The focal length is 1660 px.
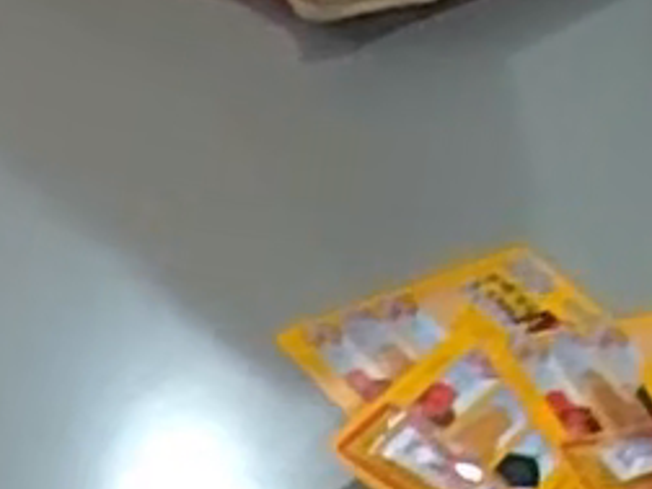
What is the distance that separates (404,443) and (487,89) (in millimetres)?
379

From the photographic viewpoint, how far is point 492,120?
105.0cm

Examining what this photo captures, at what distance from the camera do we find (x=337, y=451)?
71.8 centimetres

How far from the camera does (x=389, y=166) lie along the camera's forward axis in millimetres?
1073

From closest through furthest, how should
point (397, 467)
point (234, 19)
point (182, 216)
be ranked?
point (397, 467) → point (234, 19) → point (182, 216)

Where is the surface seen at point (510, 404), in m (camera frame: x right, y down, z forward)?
(0.082, 0.071, 0.751)

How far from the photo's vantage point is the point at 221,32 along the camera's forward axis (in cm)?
103.5

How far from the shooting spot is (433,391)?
0.745 metres

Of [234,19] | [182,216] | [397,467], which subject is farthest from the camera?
[182,216]

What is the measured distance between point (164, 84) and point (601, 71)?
0.282 meters

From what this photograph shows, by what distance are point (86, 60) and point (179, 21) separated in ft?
0.293

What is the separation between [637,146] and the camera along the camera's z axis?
3.522 ft

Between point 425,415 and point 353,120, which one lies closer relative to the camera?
point 425,415

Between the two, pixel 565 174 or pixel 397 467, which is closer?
pixel 397 467

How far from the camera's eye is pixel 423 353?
774 millimetres

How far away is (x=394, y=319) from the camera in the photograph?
81.0 cm

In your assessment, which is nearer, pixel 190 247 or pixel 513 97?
pixel 513 97

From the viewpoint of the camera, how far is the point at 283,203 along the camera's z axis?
1122mm

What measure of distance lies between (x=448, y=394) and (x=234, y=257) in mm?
437

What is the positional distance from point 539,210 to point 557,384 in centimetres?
33.1

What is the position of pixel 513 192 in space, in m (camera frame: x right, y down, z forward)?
(0.121, -0.034, 1.076)

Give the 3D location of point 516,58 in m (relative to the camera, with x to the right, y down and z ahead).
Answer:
(0.119, -0.117, 1.041)

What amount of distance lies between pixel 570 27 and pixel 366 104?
5.43 inches
